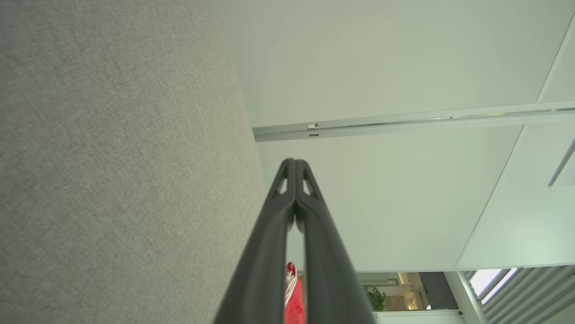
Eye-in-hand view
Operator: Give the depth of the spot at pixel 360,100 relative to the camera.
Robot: 72 cm
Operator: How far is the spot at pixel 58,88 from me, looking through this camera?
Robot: 11 cm
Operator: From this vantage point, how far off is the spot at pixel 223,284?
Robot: 27 cm
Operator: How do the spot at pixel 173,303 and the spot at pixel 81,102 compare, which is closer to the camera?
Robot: The spot at pixel 81,102
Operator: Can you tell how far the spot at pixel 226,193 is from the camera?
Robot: 30 cm
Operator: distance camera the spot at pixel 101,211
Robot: 13 cm
